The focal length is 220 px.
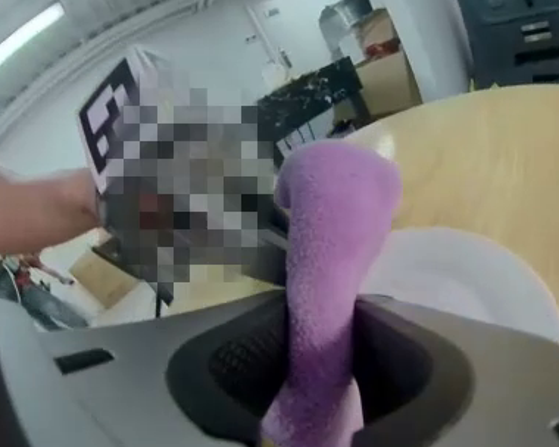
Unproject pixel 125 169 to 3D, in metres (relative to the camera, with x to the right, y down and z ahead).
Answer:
(-0.091, -0.028, 0.118)

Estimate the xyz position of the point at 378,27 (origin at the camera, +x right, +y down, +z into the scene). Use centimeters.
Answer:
(57.5, -119.4, 93.6)

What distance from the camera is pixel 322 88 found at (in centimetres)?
66.6

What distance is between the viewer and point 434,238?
0.125 meters

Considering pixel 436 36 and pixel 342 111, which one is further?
pixel 342 111

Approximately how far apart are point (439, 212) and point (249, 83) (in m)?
3.342

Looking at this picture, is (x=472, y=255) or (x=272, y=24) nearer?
(x=472, y=255)

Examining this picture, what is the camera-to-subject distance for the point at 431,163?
0.181 metres

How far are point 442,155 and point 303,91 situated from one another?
1.957 ft

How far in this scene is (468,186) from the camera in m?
0.136

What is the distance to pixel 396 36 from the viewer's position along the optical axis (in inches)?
34.66

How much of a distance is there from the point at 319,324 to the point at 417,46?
973 millimetres

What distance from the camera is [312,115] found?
2.244 feet

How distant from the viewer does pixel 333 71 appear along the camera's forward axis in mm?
659

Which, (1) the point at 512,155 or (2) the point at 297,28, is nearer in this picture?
(1) the point at 512,155

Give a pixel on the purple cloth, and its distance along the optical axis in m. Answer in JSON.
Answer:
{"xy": [333, 230], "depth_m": 0.086}

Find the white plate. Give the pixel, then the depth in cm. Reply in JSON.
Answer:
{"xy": [477, 271], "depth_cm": 9.5}

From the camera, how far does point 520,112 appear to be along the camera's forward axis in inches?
5.35

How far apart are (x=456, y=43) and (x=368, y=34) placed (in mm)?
649
